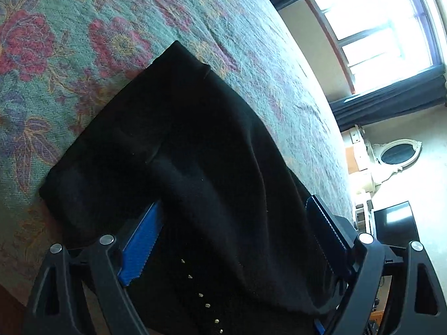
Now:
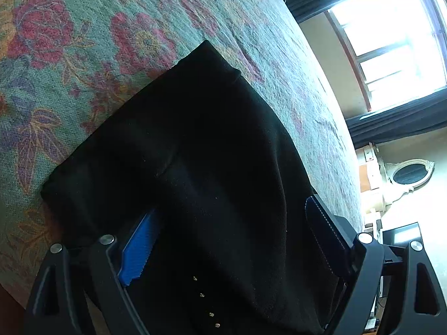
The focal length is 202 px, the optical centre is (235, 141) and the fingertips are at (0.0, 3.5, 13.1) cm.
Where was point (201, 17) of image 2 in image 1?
[176, 14]
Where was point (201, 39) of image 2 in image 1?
[175, 36]
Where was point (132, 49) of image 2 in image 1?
[109, 53]
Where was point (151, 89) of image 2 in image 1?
[128, 90]
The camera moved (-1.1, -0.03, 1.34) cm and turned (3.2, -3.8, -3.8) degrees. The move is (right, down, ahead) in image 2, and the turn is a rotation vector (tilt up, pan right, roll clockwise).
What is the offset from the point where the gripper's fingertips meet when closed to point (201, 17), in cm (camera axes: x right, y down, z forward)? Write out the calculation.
Same point in image 1: (176, 14)
Lens distortion: too large to triangulate
Depth by eye ≈ 25.0 cm
Right of the camera ≈ -4.9 cm
Down from the camera ≈ -18.0 cm
From the fingertips = (right, down, depth) − fingertips = (-4.9, -18.0, 25.0) − (0.0, 3.5, 13.1) = (-4.9, -21.5, 11.9) cm
Between the fingers? no
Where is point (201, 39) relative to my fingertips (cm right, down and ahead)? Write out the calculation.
Same point in image 1: (175, 36)
Lens distortion: too large to triangulate
Depth by eye ≈ 23.0 cm
Right of the camera ≈ -4.3 cm
Down from the camera ≈ -12.9 cm
From the fingertips = (right, down, depth) − fingertips = (-4.3, -12.9, 23.0) − (0.0, 3.5, 13.1) = (-4.3, -16.4, 9.9) cm
Between the fingers? no
